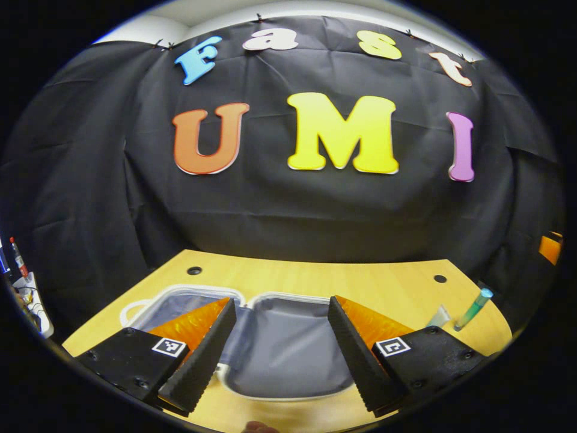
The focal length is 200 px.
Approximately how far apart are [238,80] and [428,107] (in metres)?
0.706

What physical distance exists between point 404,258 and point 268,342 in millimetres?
595

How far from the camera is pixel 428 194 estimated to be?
0.543 metres

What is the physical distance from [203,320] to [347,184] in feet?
1.836

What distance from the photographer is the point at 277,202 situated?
24.11 inches

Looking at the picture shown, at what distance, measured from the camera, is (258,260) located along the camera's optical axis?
65.9 centimetres

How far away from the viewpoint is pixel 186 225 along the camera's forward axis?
673 mm

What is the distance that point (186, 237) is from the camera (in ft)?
2.287

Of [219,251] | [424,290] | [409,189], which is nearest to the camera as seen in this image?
[424,290]

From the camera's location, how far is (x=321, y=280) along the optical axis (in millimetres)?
549

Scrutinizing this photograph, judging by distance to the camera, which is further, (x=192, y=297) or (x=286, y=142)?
(x=286, y=142)

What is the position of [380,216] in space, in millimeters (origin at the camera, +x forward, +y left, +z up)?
(584, -302, 2)

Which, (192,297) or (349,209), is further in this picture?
(349,209)

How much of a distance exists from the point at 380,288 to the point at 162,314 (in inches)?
22.63

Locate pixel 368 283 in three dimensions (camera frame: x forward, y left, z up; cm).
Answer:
(52.3, -24.7, -23.2)

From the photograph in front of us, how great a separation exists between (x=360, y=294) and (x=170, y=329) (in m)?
0.506

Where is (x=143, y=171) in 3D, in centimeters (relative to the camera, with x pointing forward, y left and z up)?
(61.1, 59.9, 21.8)

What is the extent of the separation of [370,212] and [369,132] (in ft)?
0.961

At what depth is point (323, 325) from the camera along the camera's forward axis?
1.146 feet

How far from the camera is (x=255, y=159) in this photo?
0.586m

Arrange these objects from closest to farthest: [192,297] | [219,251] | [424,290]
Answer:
[192,297], [424,290], [219,251]

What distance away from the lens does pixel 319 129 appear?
53.2 cm
